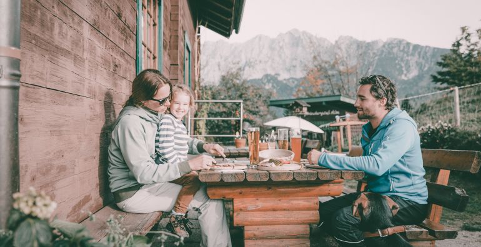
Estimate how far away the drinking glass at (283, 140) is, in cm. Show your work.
Edge pixels: (283, 128), (282, 149)
True size ≈ 18.1 cm
Size in pixels = √((283 - 282)² + (149 - 128)²) = 21 px
Focal length ≈ 300 px
Distance from the camera = focal length × true size / size in pixels = 300 × 18.1 / 21 = 258.6 cm
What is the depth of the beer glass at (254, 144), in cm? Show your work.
Edge pixels: (253, 127), (253, 164)
True size ≈ 28.3 cm
Size in pixels = 164 - 127 = 37 px
Distance from the camera = focal length × true size / size in pixels = 300 × 28.3 / 37 = 229.5 cm
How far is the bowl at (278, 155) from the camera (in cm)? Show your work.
Edge pixels: (258, 155), (294, 154)
True size ≈ 28.8 cm
Size in pixels = √((294 - 258)² + (155 - 154)²) = 36 px
Distance from the camera = focal length × true size / size in pixels = 300 × 28.8 / 36 = 240.0 cm
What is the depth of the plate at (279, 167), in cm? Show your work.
Edge pixels: (256, 168), (302, 166)
True size ≈ 31.0 cm
Size in pixels = √((302 - 256)² + (168 - 166)²) = 46 px
Distance from the camera = focal length × true size / size in pixels = 300 × 31.0 / 46 = 202.2 cm
